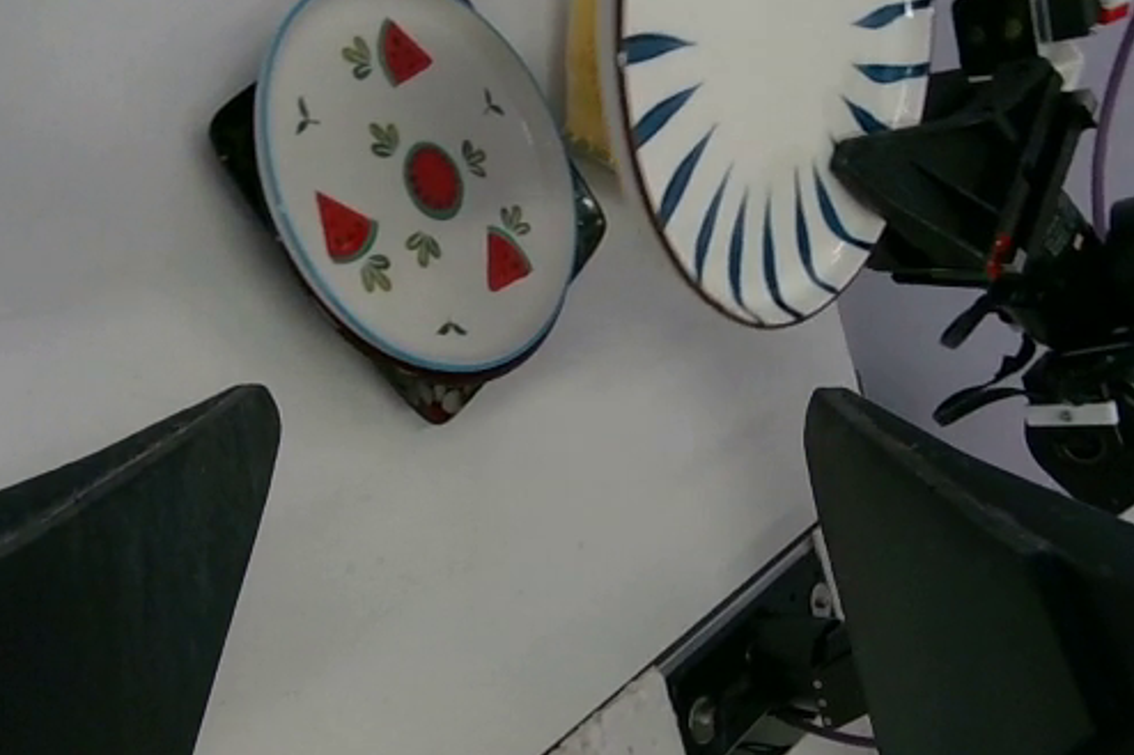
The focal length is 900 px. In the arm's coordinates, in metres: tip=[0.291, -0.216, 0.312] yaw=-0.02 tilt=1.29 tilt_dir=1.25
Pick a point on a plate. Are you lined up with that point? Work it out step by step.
Plate: pixel (412, 161)
Where the gripper would land if lowered straight down: (32, 486)
Error right in the image ≈ 0.135 m
Error up in the image ≈ 0.167 m
Image right, in the arm's axes = (cos(yaw), sin(yaw)) = (cos(-0.02), sin(-0.02)) = (1.000, -0.020)
Image up, in the arm's axes = (-sin(yaw), cos(yaw)) = (0.020, 1.000)
Move = error right × image right + error up × image up = 0.135 × (1.000, -0.020) + 0.167 × (0.020, 1.000) = (0.138, 0.164) m
Goal = tip + move = (0.291, -0.216) + (0.138, 0.164) = (0.429, -0.052) m
Length of the move = √(0.138² + 0.164²) = 0.214 m
Lined up (within 0.02 m)? 0.214 ≥ 0.02, so no
